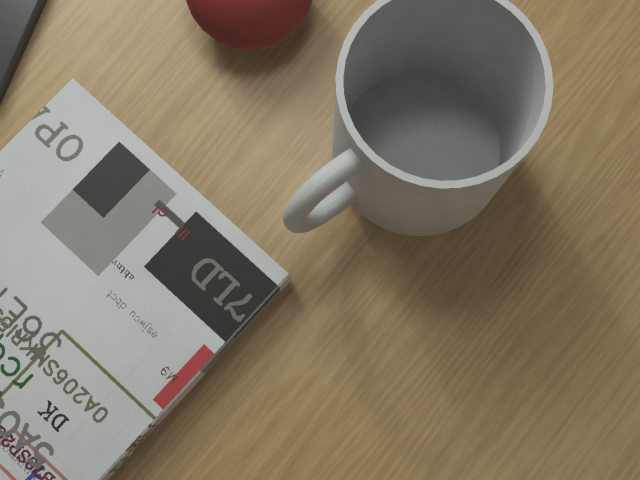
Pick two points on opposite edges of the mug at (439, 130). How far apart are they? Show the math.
Actual size ≈ 7.5 cm
Opposite edges: (335, 93), (521, 159)
Size in the image = √((521 - 335)² + (159 - 93)²) = 197 px
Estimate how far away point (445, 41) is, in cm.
46.8
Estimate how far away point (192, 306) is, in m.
0.476
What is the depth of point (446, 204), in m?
0.427
